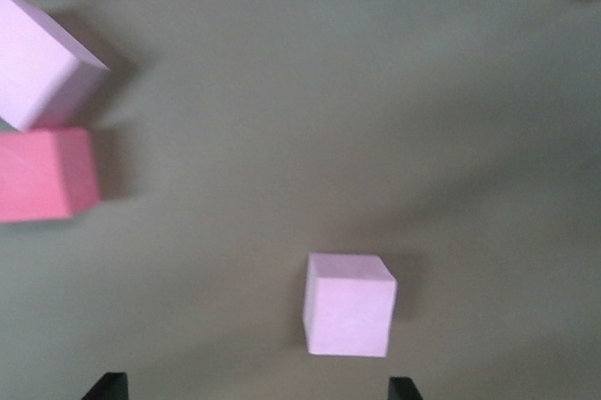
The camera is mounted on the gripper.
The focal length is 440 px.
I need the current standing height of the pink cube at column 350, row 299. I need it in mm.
60 millimetres

